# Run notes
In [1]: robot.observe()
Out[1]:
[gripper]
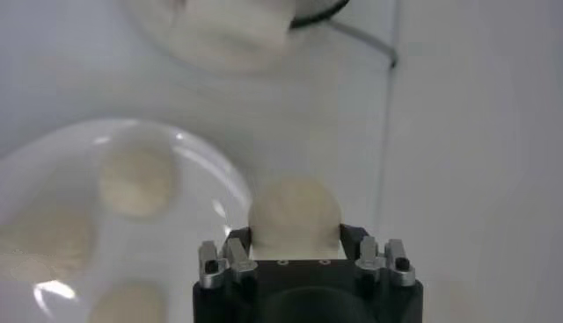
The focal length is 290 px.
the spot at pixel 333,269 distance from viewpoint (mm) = 156
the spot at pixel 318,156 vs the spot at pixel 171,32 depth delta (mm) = 69
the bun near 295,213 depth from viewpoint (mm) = 219
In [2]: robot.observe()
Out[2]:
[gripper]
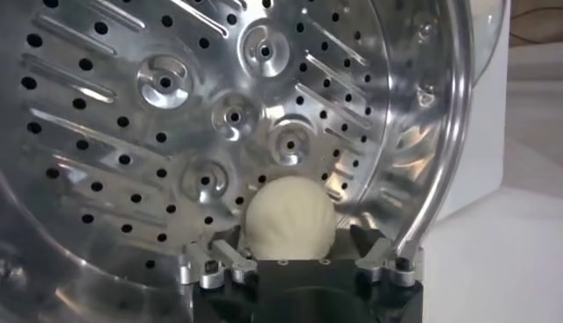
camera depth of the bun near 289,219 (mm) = 225
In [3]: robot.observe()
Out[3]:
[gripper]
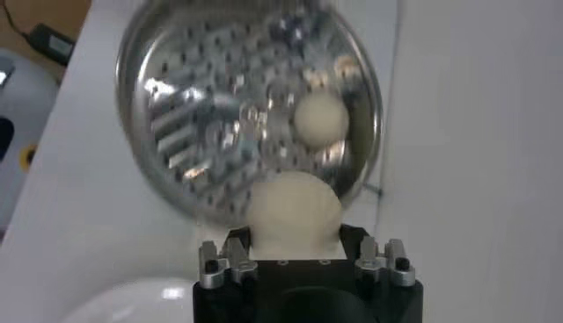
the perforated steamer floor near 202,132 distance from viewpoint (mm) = 356
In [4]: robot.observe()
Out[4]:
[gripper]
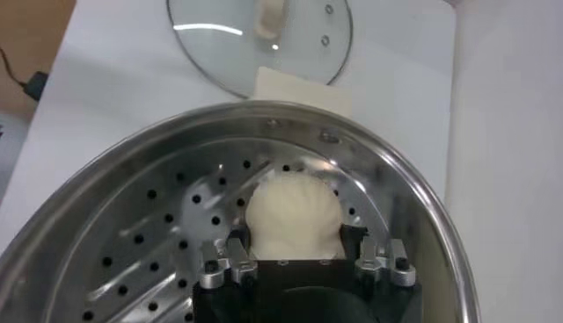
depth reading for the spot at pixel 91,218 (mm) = 198
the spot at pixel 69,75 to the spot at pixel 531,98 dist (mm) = 630
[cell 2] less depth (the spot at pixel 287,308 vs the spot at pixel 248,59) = spot at pixel 287,308
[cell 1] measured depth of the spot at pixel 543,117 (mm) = 512
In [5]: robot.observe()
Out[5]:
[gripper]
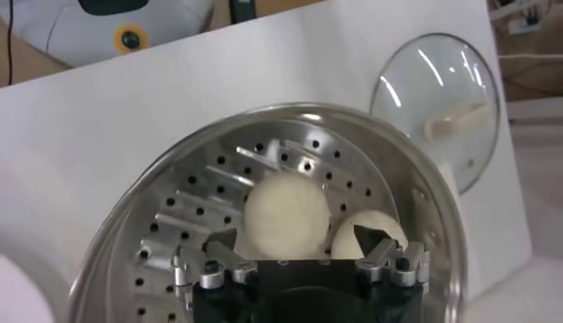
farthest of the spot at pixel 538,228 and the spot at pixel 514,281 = spot at pixel 538,228
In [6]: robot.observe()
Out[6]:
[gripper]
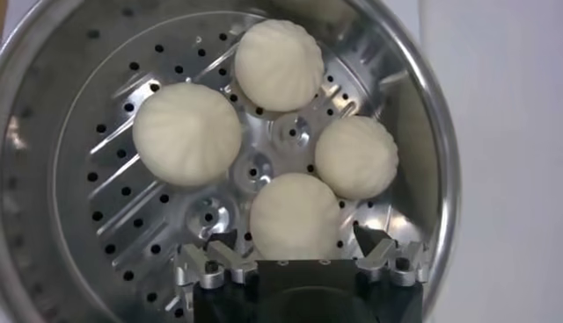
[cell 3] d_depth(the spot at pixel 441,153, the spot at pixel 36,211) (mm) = 126
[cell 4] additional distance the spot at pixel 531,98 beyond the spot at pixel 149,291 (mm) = 202
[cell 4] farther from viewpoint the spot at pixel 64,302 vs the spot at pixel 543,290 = spot at pixel 543,290
